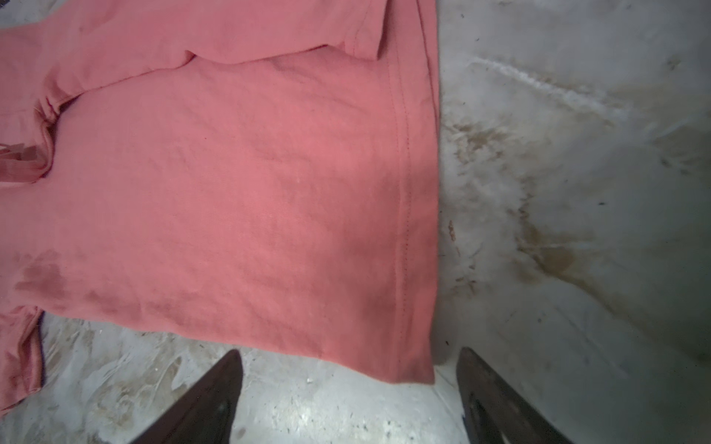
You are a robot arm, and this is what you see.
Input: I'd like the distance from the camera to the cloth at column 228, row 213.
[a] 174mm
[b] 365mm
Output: a
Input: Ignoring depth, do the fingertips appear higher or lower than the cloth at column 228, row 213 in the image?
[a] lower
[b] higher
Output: a
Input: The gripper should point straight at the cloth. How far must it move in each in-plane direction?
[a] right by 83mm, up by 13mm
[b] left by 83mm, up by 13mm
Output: b
